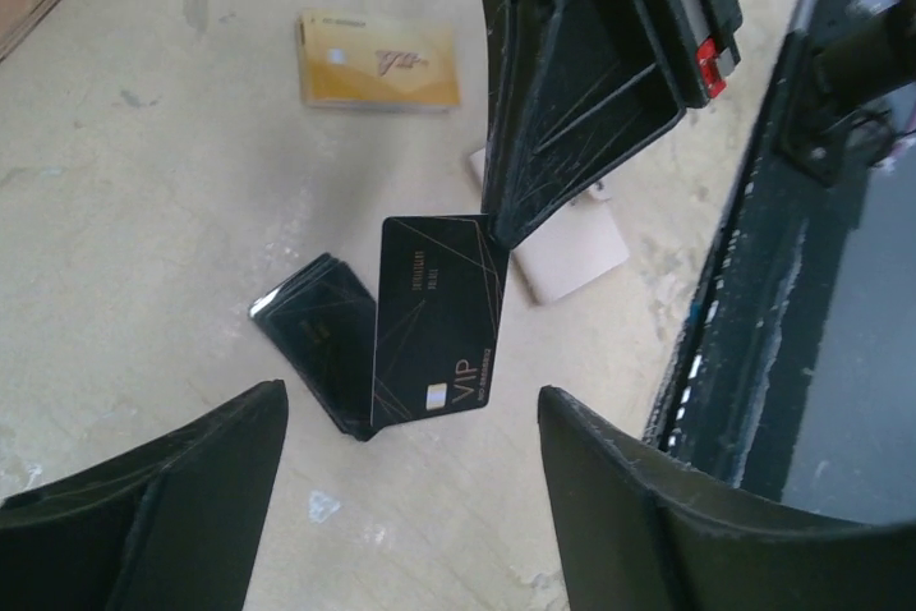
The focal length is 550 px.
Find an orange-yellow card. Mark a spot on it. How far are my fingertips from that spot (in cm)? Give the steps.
Where the fingertips would meet: at (410, 399), depth ~ 14.8 cm
Orange-yellow card: at (380, 77), depth ~ 32.2 cm
Forward = object depth - fingertip depth = 32.2 - 14.8 = 17.4 cm
Right of the fingertips ~ -2.8 cm
Down from the fingertips ~ -16.1 cm
Distance = sqrt(forward**2 + right**2 + down**2) = sqrt(17.4**2 + (-2.8)**2 + (-16.1)**2) = 23.9 cm
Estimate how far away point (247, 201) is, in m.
0.296
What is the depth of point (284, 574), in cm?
28.1
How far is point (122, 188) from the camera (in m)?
0.274
